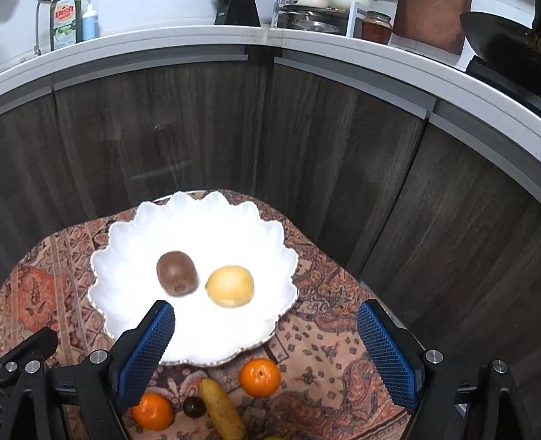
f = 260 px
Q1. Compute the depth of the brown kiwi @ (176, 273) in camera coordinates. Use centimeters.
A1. 32.6 centimeters

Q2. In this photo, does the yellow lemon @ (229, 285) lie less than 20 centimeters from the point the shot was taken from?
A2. no

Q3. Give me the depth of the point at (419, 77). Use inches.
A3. 9.5 inches

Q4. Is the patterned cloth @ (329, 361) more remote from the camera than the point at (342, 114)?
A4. no

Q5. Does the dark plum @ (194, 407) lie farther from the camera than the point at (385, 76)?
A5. no

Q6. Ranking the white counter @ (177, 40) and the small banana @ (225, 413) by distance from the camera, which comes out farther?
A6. the white counter

